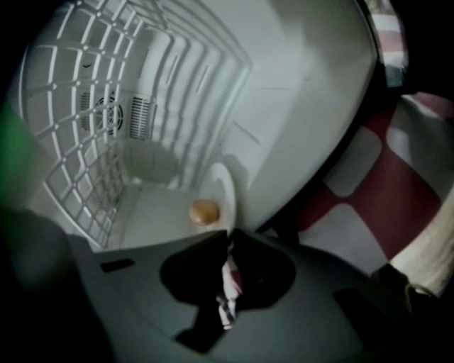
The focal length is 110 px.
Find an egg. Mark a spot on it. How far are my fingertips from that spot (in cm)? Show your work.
Where the fingertips would meet: pixel (222, 229), depth ~ 10.7 cm
Egg: pixel (204, 211), depth ~ 15.4 cm
Forward = object depth - fingertip depth = 15.4 - 10.7 = 4.7 cm
Right of the fingertips ~ -2.9 cm
Down from the fingertips ~ -0.4 cm
Distance = sqrt(forward**2 + right**2 + down**2) = sqrt(4.7**2 + (-2.9)**2 + (-0.4)**2) = 5.5 cm
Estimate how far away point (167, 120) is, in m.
0.184
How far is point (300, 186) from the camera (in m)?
0.072
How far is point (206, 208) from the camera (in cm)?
15.7
